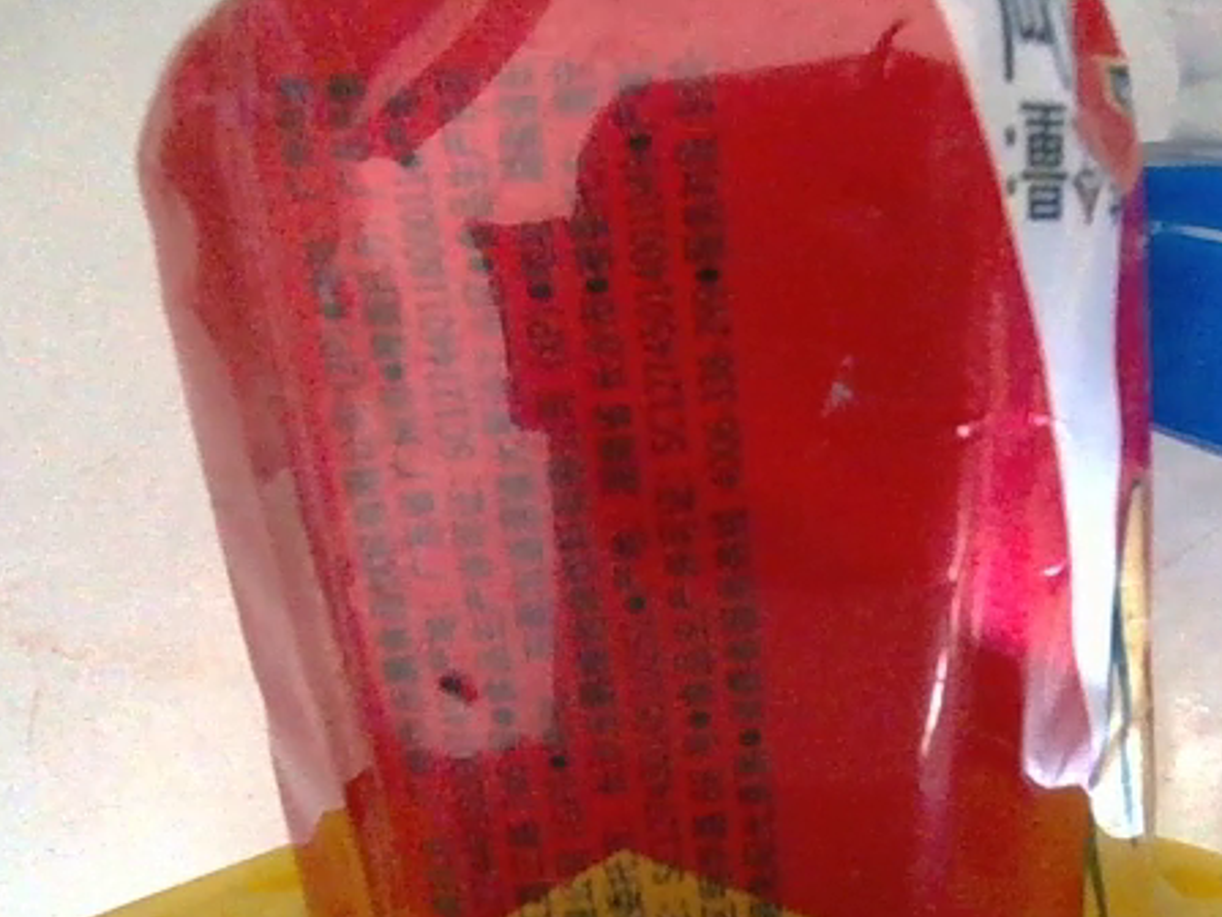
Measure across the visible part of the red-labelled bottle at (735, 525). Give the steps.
Real span ≈ 5.2 cm
Edges: (223, 535), (1125, 519)
Span in the image = √((1125 − 223)² + (535 − 519)²) = 902 px
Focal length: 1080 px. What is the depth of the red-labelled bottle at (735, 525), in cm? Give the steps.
Distance = focal length × real span ÷ span in the image = 1080 × 5.2 ÷ 902 = 6.2 cm
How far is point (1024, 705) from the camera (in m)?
0.060
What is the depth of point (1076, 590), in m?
0.061
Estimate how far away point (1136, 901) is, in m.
0.068
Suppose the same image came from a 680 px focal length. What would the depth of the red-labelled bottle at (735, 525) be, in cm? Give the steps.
Distance = focal length × real span ÷ span in the image = 680 × 5.2 ÷ 902 = 3.9 cm
